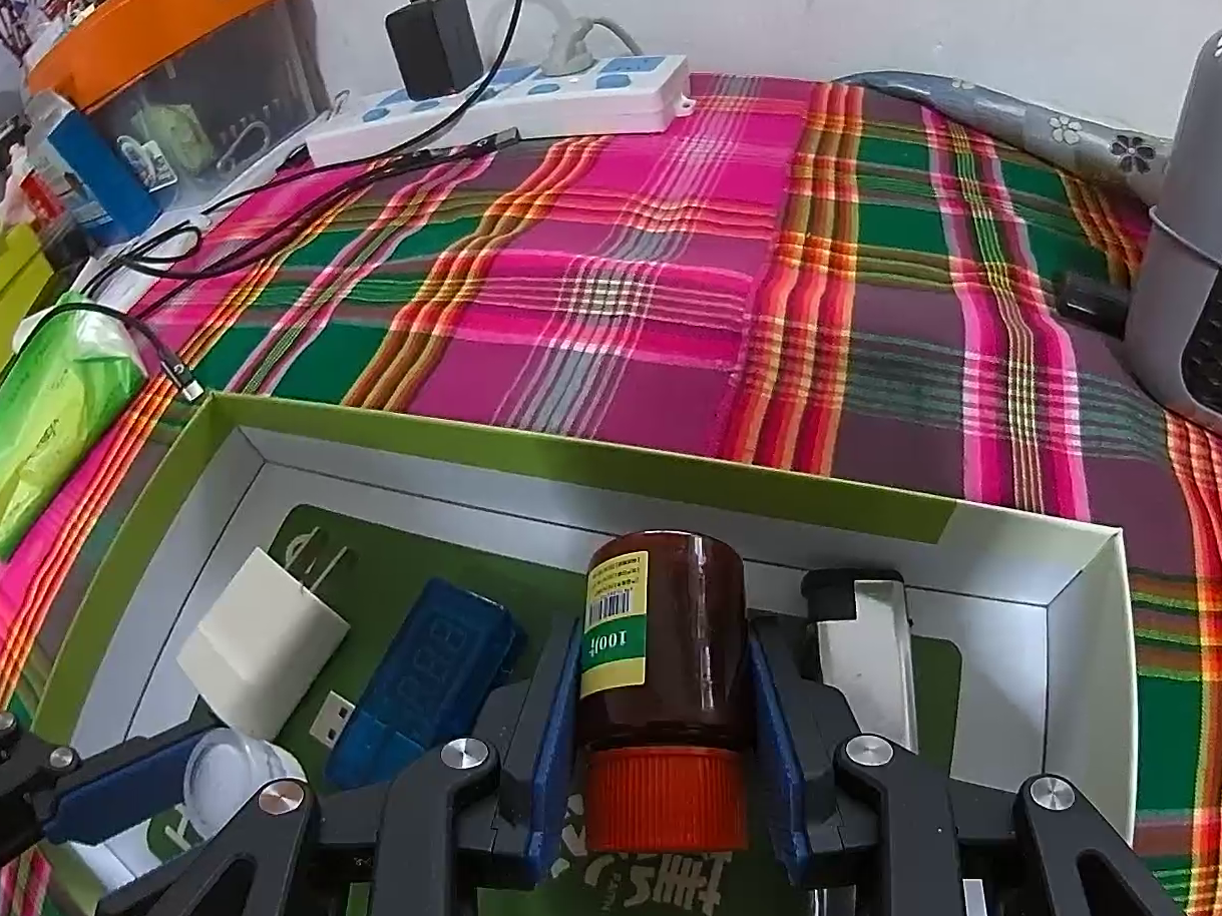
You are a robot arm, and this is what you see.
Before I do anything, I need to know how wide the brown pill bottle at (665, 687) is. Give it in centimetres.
3
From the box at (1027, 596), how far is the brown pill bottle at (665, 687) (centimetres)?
9
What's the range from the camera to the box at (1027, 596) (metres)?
0.12
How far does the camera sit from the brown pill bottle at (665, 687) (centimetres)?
9
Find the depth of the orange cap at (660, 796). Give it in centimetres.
9
